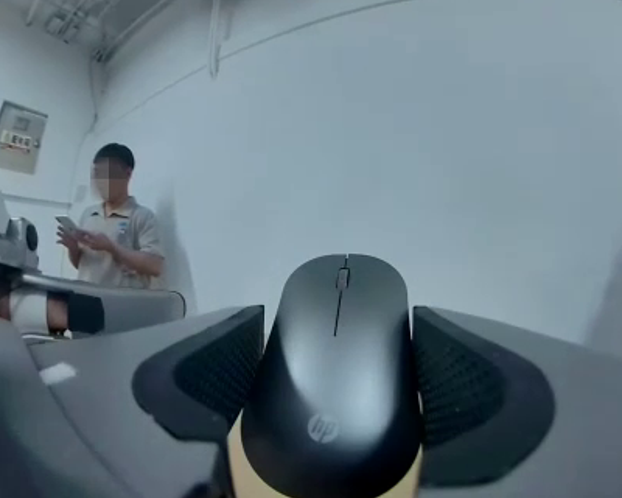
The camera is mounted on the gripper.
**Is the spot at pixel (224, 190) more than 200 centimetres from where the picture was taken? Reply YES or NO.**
NO.

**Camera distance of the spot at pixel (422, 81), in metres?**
0.633 metres.

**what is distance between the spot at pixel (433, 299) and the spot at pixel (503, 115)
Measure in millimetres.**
655 millimetres.

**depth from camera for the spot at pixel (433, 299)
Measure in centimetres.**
69.0 centimetres.

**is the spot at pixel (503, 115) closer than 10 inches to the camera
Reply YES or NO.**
NO.

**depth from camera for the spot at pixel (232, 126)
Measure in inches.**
37.5 inches.

